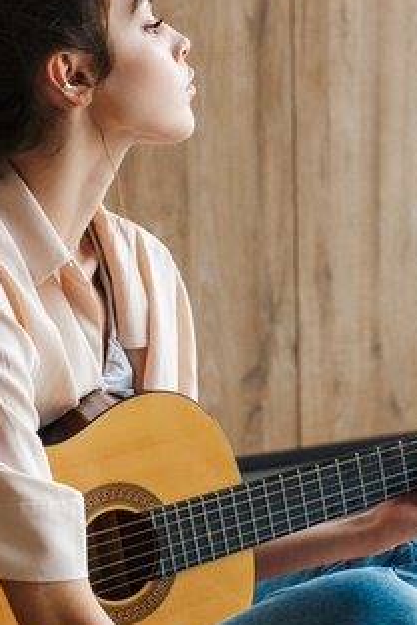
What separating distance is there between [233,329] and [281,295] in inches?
4.6

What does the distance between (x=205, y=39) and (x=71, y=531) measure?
158 cm

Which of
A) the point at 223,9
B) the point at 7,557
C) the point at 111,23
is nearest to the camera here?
the point at 7,557

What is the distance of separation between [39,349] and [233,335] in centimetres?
138

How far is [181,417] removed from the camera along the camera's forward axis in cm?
148

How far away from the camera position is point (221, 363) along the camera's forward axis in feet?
8.94

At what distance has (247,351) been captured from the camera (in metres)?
2.74

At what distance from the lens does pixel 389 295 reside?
2867 mm

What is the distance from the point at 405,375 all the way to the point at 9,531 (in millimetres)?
1810

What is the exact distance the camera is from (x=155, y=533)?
1432 millimetres

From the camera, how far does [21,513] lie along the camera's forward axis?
3.88ft

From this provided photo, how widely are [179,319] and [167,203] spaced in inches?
40.4

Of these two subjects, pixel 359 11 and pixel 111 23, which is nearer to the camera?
pixel 111 23

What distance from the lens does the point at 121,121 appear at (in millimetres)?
1434

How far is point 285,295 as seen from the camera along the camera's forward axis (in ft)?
9.06

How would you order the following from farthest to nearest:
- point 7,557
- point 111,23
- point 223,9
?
point 223,9
point 111,23
point 7,557

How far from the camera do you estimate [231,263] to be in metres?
2.71

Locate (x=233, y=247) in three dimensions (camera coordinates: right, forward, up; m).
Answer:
(0.05, 2.71, 0.12)

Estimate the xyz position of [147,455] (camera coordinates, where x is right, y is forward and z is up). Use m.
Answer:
(-0.06, 1.45, -0.14)

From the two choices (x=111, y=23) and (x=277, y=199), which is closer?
(x=111, y=23)

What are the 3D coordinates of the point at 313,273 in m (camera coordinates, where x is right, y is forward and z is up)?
(0.20, 2.78, 0.07)

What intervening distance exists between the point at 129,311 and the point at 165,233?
42.9 inches
